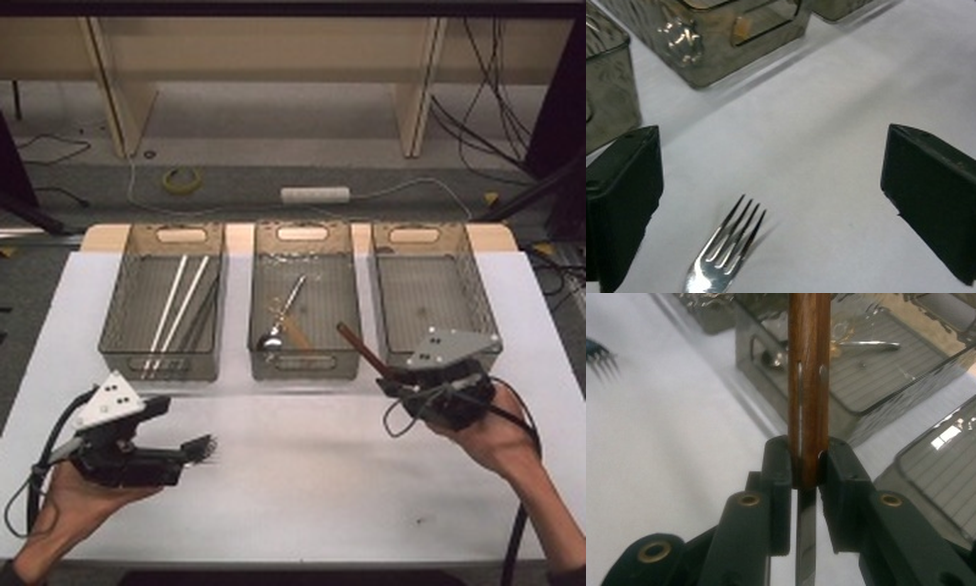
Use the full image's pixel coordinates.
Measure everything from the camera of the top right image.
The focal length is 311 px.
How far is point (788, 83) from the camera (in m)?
0.284
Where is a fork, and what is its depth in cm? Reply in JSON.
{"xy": [728, 253], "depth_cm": 18.3}
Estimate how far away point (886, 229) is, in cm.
20.5
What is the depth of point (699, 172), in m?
0.216
